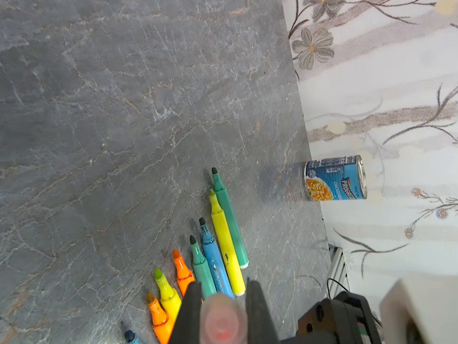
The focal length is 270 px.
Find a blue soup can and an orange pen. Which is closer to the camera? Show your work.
Blue soup can: at (333, 176), depth ≈ 53.1 cm
Orange pen: at (162, 321), depth ≈ 21.5 cm
Comparison: 21.5 < 53.1
Answer: orange pen
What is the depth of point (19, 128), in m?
0.16
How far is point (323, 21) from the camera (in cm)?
66.8
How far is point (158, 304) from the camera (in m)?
0.22
